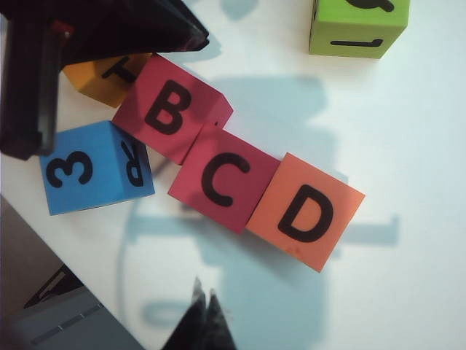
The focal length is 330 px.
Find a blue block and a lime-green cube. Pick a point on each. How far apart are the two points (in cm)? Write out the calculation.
Blue block: pixel (92, 169), depth: about 20.3 cm
Lime-green cube: pixel (352, 28), depth: about 19.4 cm
Gap in the image plane: about 17.6 cm
Depth gap = 20.3 - 19.4 = 0.9 cm
Total distance = sqrt(gap in the image plane^2 + depth gap^2) = sqrt(17.6^2 + 0.9^2) = 17.6 cm
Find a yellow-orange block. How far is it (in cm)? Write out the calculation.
Position in the image: (306, 208)
Edge pixels: (281, 249), (325, 174)
Size in pixels = sqrt((325 - 281)^2 + (249 - 174)^2) = 87 px
Physical size: about 5.0 cm
Depth = focal length * physical size / size in pixels = 330 * 5.0 / 87 = 19.0 cm
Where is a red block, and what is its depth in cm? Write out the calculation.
Position in the image: (165, 109)
Edge pixels: (152, 147), (195, 77)
Size in pixels = sqrt((195 - 152)^2 + (147 - 77)^2) = 82 px
Physical size: about 4.9 cm
Depth = focal length * physical size / size in pixels = 330 * 4.9 / 82 = 19.7 cm
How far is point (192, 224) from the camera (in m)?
0.247
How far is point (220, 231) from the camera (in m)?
0.245
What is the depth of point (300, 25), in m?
0.240
